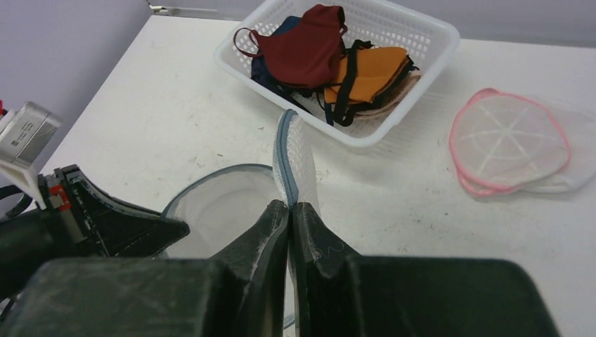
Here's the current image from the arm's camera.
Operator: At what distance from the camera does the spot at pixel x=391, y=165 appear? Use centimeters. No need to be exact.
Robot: 50
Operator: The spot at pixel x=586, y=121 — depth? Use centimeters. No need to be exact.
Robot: 45
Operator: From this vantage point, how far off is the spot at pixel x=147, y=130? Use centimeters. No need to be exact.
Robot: 64
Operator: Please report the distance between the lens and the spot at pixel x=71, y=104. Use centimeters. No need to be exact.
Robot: 72
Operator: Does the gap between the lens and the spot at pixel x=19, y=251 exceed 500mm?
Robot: No
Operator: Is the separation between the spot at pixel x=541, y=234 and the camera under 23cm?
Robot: No
